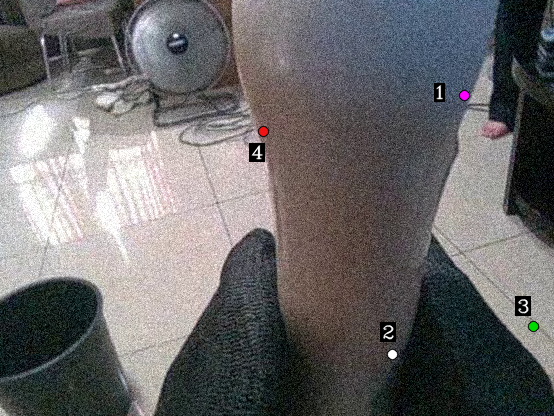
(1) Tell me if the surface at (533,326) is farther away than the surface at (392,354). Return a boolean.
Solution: True
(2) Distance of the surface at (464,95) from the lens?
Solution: 0.071 metres
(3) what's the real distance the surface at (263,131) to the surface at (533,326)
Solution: 1.107 metres
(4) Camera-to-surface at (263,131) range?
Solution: 0.063 metres
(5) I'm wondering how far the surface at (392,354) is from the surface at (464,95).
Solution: 0.038 metres
